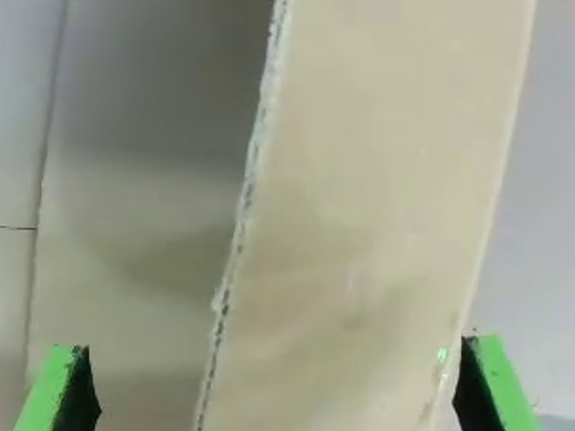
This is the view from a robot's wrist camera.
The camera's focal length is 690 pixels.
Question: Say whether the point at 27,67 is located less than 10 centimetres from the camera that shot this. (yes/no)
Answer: no

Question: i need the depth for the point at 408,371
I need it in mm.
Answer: 192 millimetres

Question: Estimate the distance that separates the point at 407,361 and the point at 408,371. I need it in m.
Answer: 0.005 metres

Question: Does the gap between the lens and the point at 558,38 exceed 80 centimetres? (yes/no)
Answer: no

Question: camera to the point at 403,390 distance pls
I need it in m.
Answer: 0.193 metres

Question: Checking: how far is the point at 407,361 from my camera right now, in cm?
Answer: 19.0 centimetres

